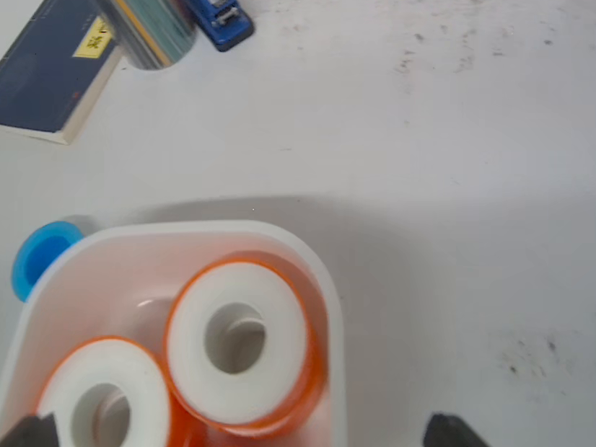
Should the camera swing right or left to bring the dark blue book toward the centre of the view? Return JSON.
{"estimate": "left"}
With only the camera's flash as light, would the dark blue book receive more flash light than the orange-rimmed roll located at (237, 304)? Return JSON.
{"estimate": "no"}
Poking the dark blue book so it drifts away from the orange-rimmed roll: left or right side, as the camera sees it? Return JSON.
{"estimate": "right"}
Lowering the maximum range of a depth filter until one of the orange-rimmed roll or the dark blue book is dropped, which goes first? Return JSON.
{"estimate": "the dark blue book"}
